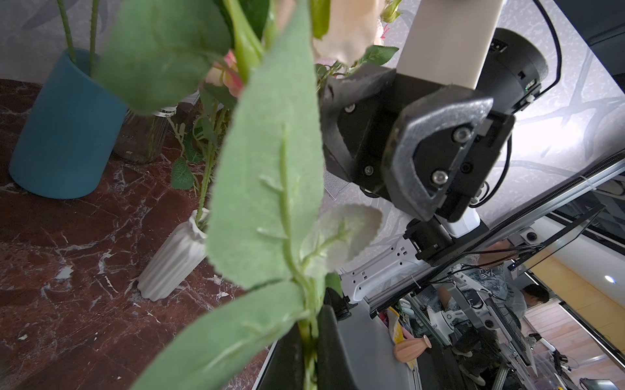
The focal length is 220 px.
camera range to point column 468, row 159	0.125 metres
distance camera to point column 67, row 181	0.340 metres
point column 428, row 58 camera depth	0.132 metres
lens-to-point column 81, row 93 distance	0.276 metres
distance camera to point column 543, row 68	0.161 metres
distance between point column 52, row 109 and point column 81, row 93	0.048 metres
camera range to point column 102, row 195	0.412 metres
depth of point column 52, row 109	0.282 metres
